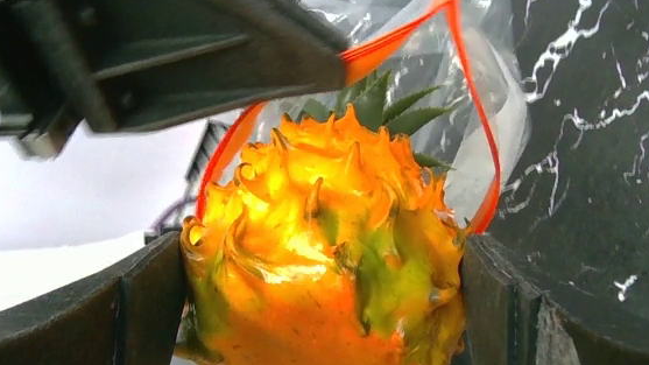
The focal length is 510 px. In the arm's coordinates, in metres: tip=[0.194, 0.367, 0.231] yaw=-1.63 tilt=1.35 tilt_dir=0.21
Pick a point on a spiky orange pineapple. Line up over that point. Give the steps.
Spiky orange pineapple: pixel (326, 274)
Where the gripper would land: (326, 244)
Gap right in the picture ≈ 0.022 m
Gap up in the picture ≈ -0.014 m
Picture right, in the arm's axes = (cos(yaw), sin(yaw)) = (cos(-1.63), sin(-1.63)) = (-0.059, -0.998)
Picture up, in the arm's axes = (-sin(yaw), cos(yaw)) = (0.998, -0.059)
Move = gap right × picture right + gap up × picture up = 0.022 × (-0.059, -0.998) + (-0.014) × (0.998, -0.059) = (-0.015, -0.021) m
Goal = tip + move = (0.194, 0.367) + (-0.015, -0.021) = (0.179, 0.346) m
Length of the move = √((-0.015)² + (-0.021)²) = 0.026 m
Lined up before the move (within 0.02 m)? 0.026 ≥ 0.02, so no
